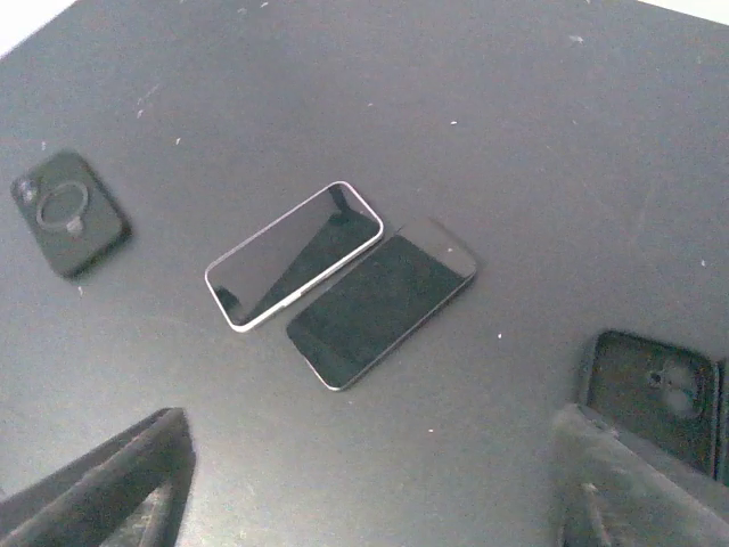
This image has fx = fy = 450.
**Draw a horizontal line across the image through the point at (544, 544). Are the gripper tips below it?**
no

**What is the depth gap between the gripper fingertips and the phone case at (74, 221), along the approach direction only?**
approx. 0.324 m

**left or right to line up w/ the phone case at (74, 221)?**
left

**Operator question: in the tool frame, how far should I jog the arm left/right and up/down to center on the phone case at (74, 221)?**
0.280 m left, then 0.066 m down

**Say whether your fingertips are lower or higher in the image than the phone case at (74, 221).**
lower

